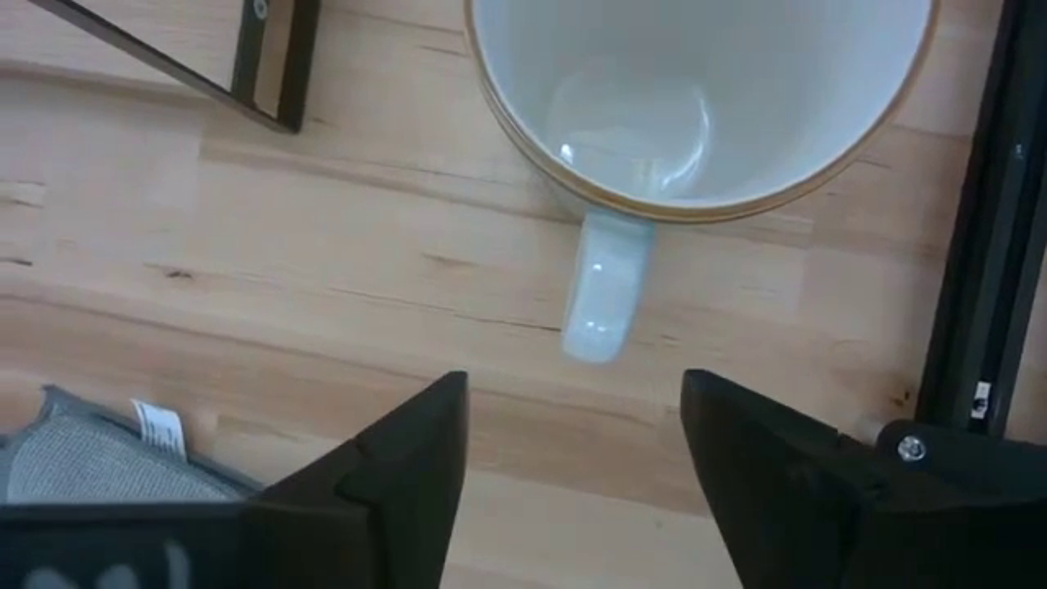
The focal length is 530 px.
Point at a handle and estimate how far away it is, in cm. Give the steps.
Position in the image: (597, 303)
Edges: (574, 281), (641, 296)
Apparent size = sqrt((641 - 574)^2 + (296 - 281)^2) = 69 px
Actual size: about 1.7 cm
Depth = focal length * actual size / apparent size = 530 * 1.7 / 69 = 13.1 cm
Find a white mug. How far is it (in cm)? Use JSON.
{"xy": [704, 98], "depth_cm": 21.8}
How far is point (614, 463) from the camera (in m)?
0.23
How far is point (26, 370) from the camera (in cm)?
24.3
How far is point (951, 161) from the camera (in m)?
0.22
